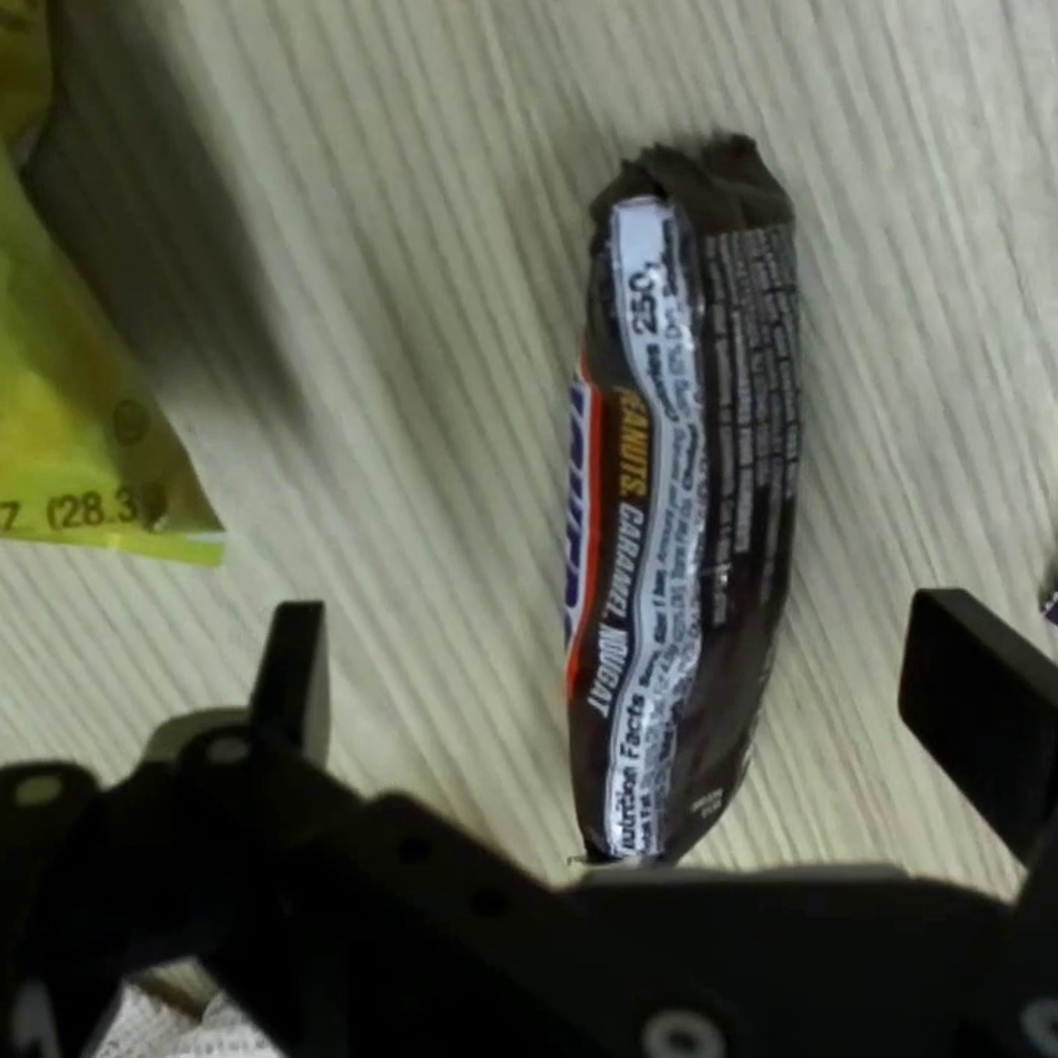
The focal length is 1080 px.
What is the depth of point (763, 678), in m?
0.177
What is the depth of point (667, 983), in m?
0.075
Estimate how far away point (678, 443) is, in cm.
15.9
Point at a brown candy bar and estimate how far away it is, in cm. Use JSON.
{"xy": [685, 516], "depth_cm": 16.2}
